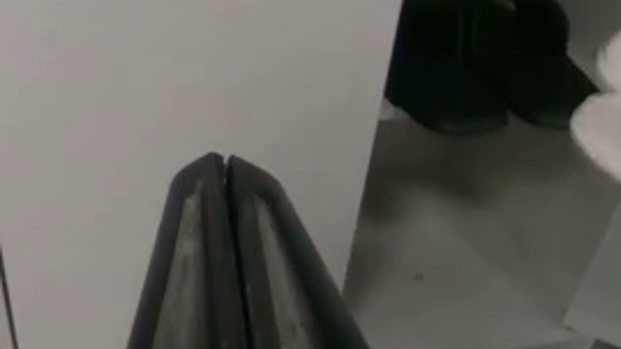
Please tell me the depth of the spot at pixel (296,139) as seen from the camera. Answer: The camera is 51 centimetres from the spot at pixel (296,139).
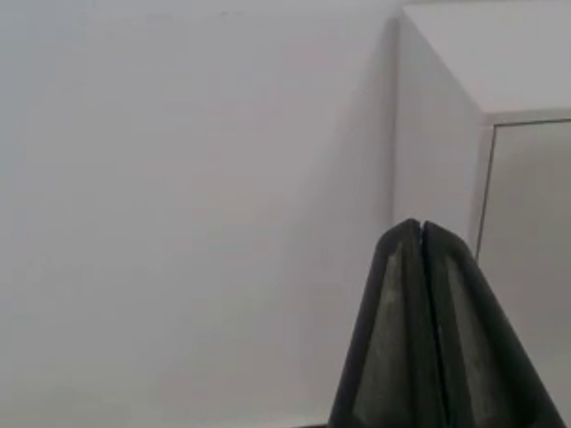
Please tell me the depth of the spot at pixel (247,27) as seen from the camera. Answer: The camera is 66 centimetres from the spot at pixel (247,27).
